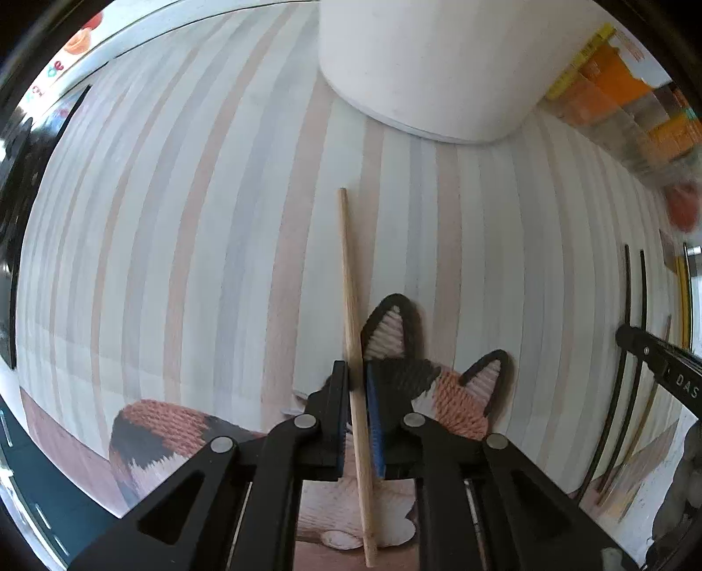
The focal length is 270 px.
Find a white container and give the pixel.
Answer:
(430, 70)

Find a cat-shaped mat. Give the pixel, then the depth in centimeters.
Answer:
(456, 395), 12.7 centimeters

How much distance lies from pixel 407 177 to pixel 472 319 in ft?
0.29

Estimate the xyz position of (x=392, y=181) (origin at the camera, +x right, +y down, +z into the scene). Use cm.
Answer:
(2.2, -6.7, 14.3)

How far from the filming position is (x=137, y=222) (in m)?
0.14

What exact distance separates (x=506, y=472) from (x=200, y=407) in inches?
5.95

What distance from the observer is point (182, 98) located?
145 millimetres

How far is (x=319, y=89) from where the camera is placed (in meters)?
0.15

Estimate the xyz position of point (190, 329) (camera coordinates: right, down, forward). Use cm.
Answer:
(-9.3, 1.8, 13.2)

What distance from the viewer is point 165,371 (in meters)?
0.13

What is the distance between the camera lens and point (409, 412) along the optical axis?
0.09m

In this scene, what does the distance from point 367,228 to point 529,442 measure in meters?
0.17

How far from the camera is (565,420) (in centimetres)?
13.6

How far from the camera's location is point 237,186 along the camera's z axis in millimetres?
139

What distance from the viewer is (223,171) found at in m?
0.14

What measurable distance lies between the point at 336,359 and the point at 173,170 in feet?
0.55
